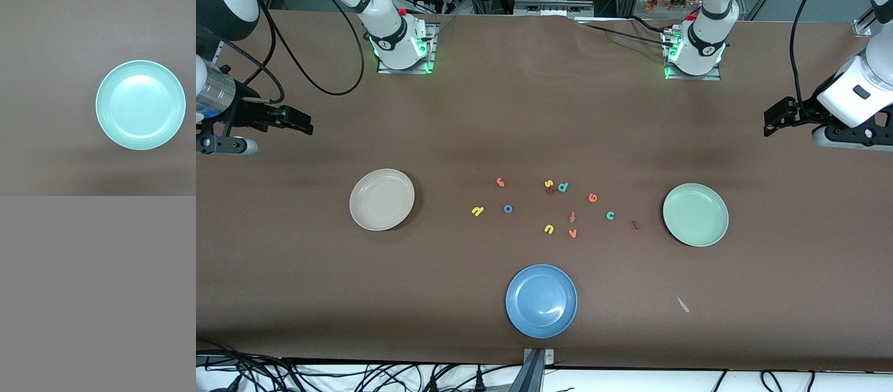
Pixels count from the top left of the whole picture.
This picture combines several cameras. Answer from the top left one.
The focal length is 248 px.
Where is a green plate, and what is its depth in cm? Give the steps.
Position in the image: (140, 104)
Edges: (95, 105), (185, 105)
Span in pixels = 185 - 95 = 90 px
Actual span ~ 19.9 cm
Depth = focal length * actual span / span in pixels = 248 * 19.9 / 90 = 54.8 cm
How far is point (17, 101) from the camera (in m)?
0.566
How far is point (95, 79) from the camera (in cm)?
55.8
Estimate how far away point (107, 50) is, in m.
0.548
